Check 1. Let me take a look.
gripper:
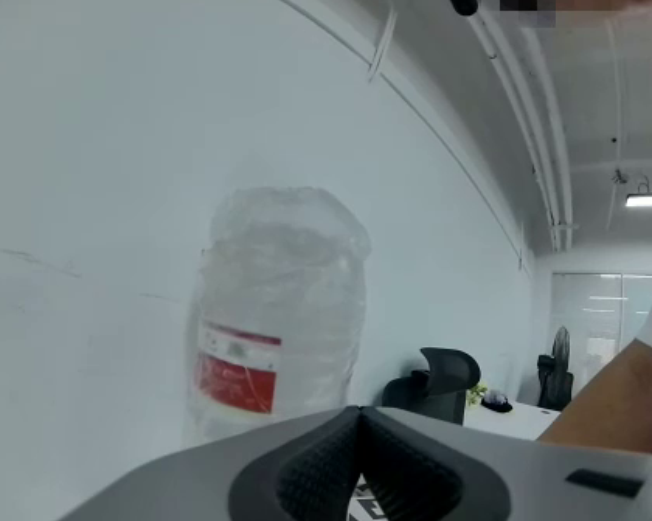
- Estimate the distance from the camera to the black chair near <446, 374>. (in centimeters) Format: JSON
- {"value_cm": 64.8}
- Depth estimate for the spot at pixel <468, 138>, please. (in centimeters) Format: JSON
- {"value_cm": 130.5}
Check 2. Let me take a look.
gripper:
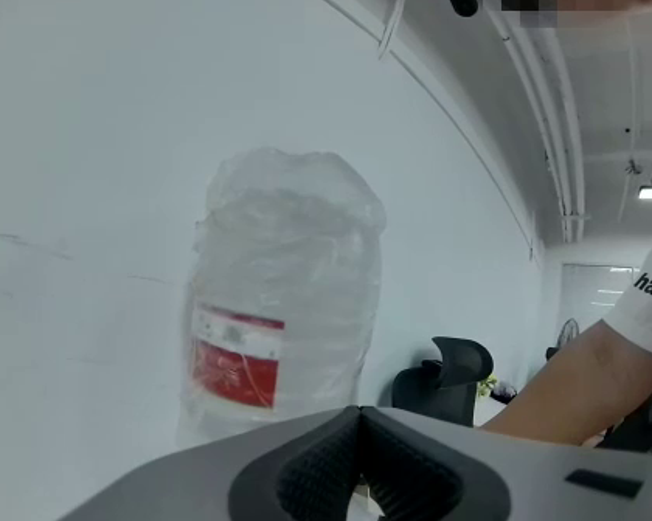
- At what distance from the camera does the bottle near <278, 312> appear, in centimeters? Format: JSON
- {"value_cm": 22.5}
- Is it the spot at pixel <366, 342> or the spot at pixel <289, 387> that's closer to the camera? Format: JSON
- {"value": "spot at pixel <289, 387>"}
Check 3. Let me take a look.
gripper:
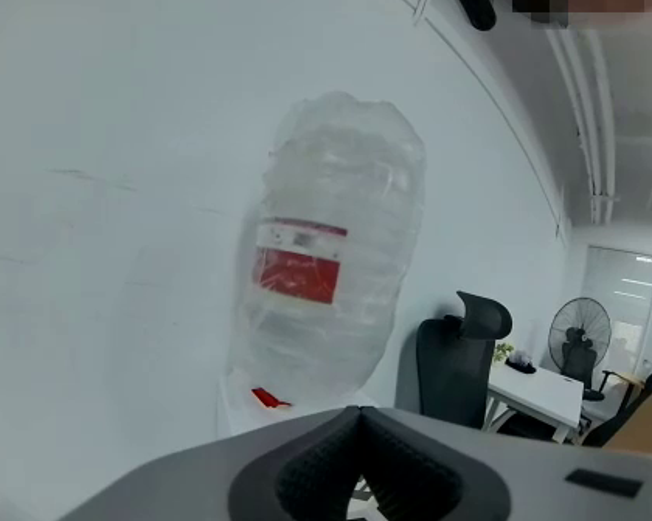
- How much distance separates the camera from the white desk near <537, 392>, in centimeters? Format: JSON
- {"value_cm": 70.4}
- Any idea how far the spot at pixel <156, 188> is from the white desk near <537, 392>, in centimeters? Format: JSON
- {"value_cm": 149.6}
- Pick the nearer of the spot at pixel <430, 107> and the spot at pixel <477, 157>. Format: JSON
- {"value": "spot at pixel <430, 107>"}
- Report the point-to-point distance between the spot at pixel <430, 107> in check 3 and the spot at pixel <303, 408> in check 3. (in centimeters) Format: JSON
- {"value_cm": 91.5}
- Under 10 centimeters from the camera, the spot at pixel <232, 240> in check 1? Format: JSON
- {"value": false}
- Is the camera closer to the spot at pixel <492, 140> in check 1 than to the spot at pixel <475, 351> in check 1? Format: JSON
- {"value": false}
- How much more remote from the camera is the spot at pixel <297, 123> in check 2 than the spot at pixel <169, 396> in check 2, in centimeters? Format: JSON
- {"value_cm": 17.6}
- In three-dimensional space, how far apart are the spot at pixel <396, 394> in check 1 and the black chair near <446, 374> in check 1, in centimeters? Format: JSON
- {"value_cm": 18.4}
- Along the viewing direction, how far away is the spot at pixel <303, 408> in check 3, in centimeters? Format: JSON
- {"value_cm": 31.1}
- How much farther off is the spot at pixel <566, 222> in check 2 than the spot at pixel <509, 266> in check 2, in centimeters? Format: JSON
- {"value_cm": 60.5}
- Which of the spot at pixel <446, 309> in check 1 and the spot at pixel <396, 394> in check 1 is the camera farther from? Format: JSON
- {"value": "spot at pixel <446, 309> in check 1"}
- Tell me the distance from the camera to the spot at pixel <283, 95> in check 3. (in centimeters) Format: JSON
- {"value_cm": 47.0}
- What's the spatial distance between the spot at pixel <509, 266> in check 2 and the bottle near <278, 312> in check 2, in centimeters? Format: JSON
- {"value_cm": 183.3}
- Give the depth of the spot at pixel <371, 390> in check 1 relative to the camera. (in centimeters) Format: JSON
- {"value_cm": 66.2}
